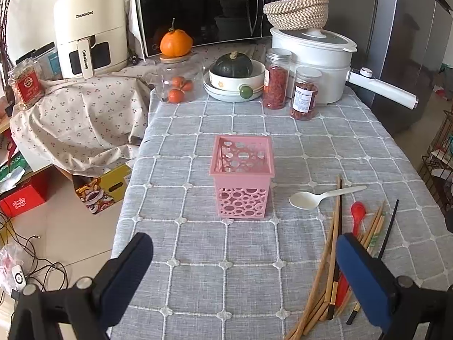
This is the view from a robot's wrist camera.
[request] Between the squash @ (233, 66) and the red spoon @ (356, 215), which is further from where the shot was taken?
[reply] Looks like the squash.
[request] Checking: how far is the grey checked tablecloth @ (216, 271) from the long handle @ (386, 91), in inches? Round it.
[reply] Close to 22 in.
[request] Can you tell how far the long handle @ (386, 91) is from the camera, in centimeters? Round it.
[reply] Approximately 46 cm.
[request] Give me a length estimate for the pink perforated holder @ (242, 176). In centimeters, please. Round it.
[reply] Probably 12 cm.
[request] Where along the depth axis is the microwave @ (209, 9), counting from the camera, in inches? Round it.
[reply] Roughly 20 in.
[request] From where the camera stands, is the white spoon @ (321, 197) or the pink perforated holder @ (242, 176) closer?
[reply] Looks like the pink perforated holder.
